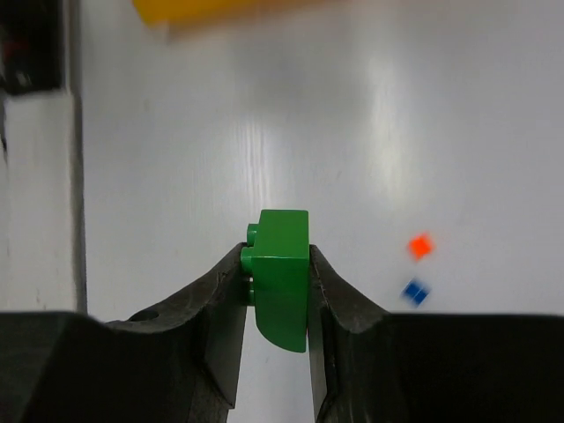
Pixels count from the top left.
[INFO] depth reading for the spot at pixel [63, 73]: 0.40 m.
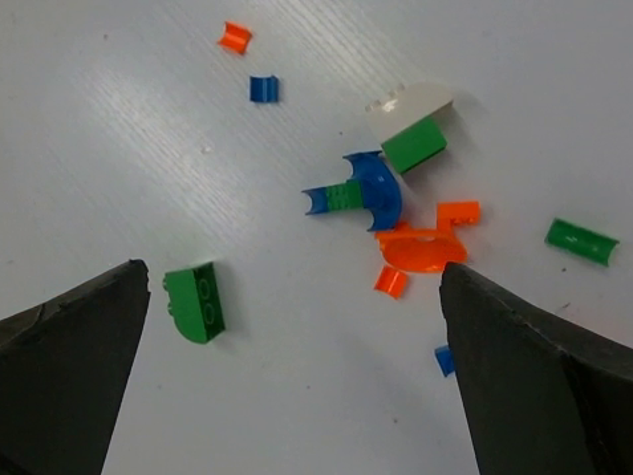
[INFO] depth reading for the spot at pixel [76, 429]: 0.11 m.
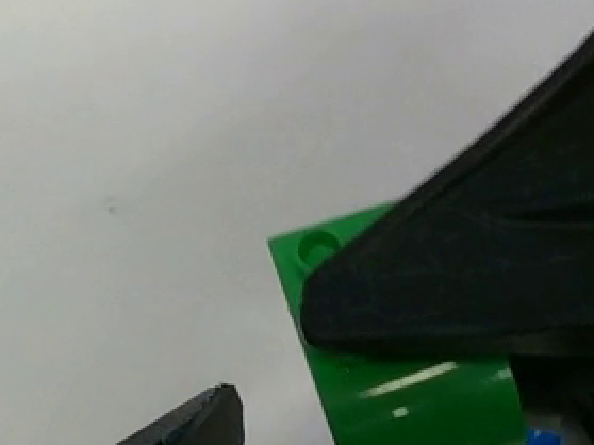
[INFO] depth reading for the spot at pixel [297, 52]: 0.49 m.
